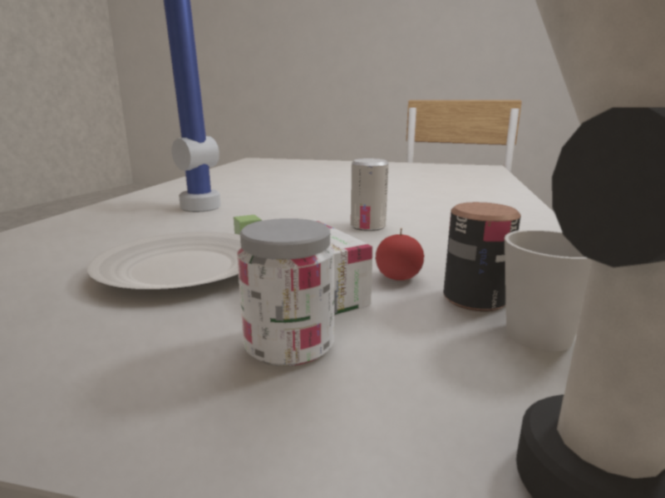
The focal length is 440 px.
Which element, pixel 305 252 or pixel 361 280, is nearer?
pixel 305 252

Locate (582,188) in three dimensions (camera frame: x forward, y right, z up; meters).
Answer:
(0.211, 0.120, 0.029)

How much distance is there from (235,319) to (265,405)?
0.491 feet

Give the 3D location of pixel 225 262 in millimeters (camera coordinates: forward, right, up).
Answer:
(621, -151, -19)

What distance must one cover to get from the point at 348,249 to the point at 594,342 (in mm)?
272

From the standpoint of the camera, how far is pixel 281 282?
1.162 feet

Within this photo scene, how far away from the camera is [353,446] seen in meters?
0.297

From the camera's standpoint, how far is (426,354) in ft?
1.326

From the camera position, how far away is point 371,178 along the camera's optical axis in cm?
75.3

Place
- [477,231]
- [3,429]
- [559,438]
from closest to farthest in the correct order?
[559,438] < [3,429] < [477,231]

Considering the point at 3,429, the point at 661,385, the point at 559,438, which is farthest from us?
the point at 3,429

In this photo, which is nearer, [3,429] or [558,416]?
[558,416]

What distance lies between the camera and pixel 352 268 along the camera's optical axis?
18.59 inches

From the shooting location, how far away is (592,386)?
0.756 ft

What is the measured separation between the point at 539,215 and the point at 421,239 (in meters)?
0.324

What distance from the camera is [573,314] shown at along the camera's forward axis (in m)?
0.392

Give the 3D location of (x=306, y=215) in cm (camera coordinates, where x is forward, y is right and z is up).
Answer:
(89.6, -5.4, 6.9)

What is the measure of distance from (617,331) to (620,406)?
0.040m

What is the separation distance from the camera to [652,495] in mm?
219

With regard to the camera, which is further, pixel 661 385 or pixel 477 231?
pixel 477 231

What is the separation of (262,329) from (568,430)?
0.763 feet

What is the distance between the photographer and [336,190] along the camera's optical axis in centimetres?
114.7

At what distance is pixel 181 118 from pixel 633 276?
0.850 metres
